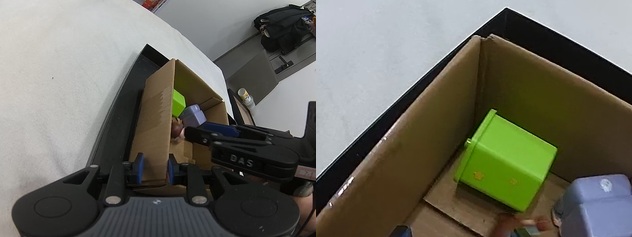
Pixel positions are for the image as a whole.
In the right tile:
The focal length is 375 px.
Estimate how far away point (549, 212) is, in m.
0.255
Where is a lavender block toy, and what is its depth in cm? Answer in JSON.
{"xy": [600, 216], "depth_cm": 20.9}
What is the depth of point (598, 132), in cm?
21.6
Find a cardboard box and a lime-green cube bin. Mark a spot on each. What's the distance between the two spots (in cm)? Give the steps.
Cardboard box: pixel (595, 111), depth ≈ 20.7 cm
Lime-green cube bin: pixel (504, 166), depth ≈ 22.3 cm
Gap in the image plane ≈ 6.1 cm
Depth gap = 22.3 - 20.7 = 1.6 cm
Total distance = √(gap in the image plane² + depth gap²) = √(6.1² + 1.6²) = 6.3 cm
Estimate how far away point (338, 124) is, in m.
0.300
